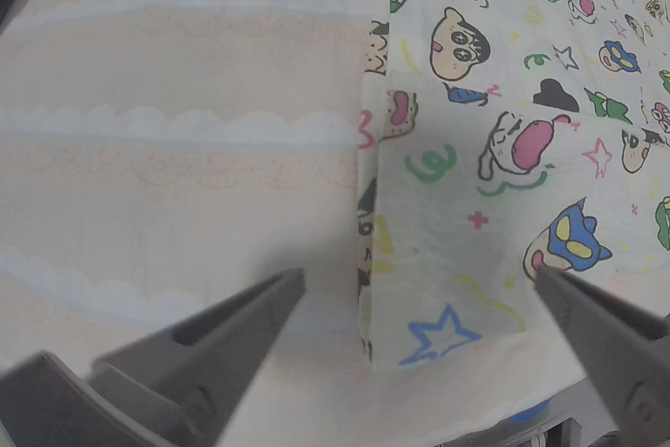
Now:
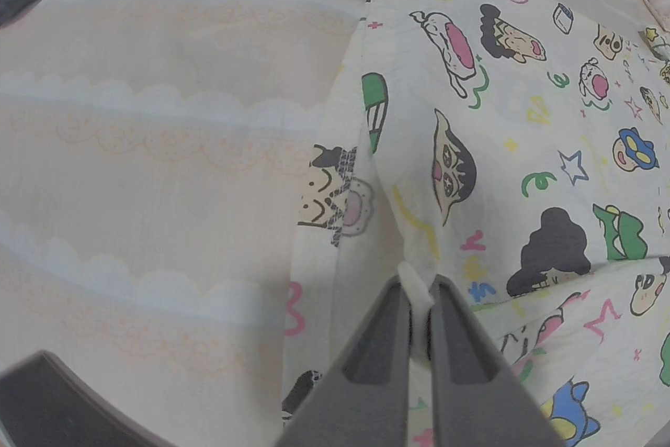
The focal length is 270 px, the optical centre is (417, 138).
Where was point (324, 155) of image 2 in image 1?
[380, 27]
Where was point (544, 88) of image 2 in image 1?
[538, 1]
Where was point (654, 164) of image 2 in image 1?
[636, 69]
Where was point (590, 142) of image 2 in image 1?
[579, 44]
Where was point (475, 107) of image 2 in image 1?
[484, 6]
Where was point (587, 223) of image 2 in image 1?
[579, 96]
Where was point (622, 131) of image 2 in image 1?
[607, 42]
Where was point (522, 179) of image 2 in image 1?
[524, 57]
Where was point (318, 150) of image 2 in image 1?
[375, 24]
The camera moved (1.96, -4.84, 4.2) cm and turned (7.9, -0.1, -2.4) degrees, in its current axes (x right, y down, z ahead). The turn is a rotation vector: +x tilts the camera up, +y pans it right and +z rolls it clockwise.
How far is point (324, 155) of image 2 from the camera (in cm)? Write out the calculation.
In image 1: (380, 27)
Lens distortion: small
Without the rotation = (380, 27) rotated by (-7.9, 0.1, 2.4) degrees = (386, 67)
Shift in y = 67 - 155 = -88 px
Pixels from centre = 67 - 138 = -71 px
Depth = (focal length · move down - pixels from centre · move ahead) / shift = (270 · (-4.84) - (-71) · 4.2) / (-88) = (-1306.8 - (-298.2)) / (-88) = -1008.6 / (-88) = 11.5 cm
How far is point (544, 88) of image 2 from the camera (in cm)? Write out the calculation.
In image 1: (538, 1)
Lens distortion: too large to triangulate
Depth ≈ 17.1 cm
